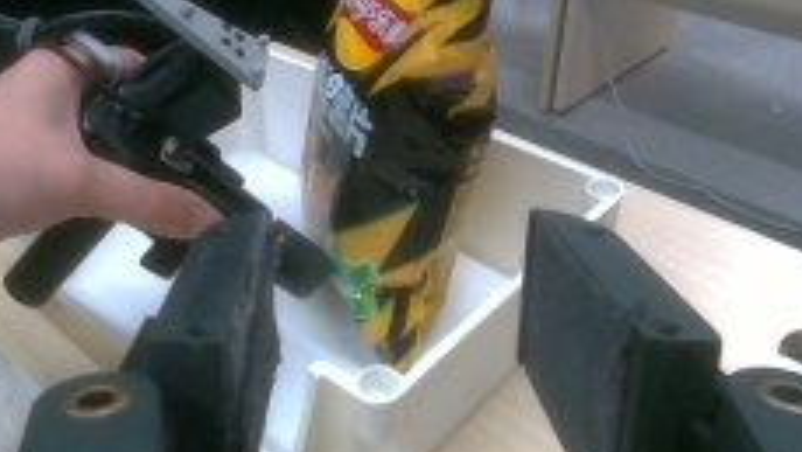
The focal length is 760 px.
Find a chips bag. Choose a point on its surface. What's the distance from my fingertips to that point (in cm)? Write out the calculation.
Where the fingertips would meet: pixel (391, 265), depth: about 11.2 cm
Chips bag: pixel (401, 117), depth: about 33.2 cm
Forward = object depth - fingertip depth = 33.2 - 11.2 = 22.0 cm
Right of the fingertips: about 2.2 cm
Down from the fingertips: about -5.2 cm
Straight-line distance = sqrt(forward^2 + right^2 + down^2) = sqrt(22.0^2 + 2.2^2 + (-5.2)^2) = 22.7 cm
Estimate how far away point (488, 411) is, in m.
0.370
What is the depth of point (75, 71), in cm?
32.5
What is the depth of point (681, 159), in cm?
173.5
